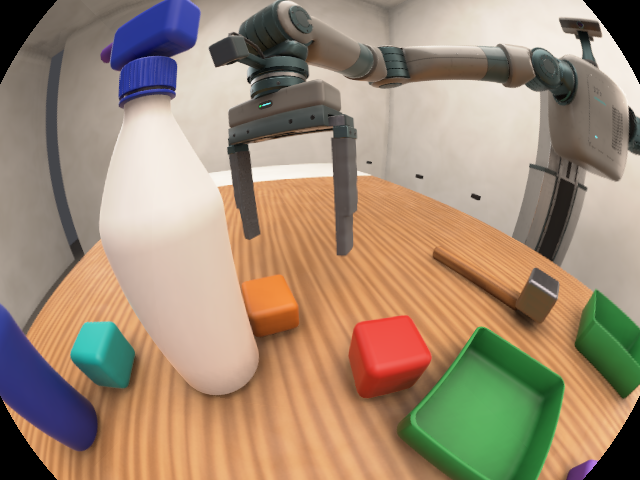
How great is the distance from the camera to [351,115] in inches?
70.16

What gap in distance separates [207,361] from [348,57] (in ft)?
1.318

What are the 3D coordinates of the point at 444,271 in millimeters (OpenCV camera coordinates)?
(189, 48, 286)

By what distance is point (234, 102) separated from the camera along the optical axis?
1399mm

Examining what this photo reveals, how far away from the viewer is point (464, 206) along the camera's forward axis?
1.328 metres

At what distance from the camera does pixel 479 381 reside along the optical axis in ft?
0.407

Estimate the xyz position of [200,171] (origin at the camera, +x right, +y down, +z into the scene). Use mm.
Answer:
(-58, -33, 89)

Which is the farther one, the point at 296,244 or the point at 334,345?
the point at 296,244

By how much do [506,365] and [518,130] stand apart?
4.716 ft

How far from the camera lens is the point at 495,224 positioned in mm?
1095

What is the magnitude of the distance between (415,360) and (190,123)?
194.7 centimetres

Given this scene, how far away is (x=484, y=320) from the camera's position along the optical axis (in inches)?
7.54

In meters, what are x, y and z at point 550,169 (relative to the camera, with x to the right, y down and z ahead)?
(0.732, -0.224, 0.367)

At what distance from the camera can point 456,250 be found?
1.129ft

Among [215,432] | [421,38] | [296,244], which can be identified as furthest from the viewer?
[421,38]

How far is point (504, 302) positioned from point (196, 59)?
7.154 feet

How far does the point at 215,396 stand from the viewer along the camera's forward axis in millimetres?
125

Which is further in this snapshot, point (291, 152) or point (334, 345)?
point (291, 152)

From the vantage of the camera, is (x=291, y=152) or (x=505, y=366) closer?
(x=505, y=366)

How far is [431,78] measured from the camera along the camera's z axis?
13.56 inches

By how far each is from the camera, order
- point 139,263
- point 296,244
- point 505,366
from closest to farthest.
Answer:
point 139,263 < point 505,366 < point 296,244

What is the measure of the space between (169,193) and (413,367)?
16.4 centimetres

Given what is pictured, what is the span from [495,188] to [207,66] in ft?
7.624
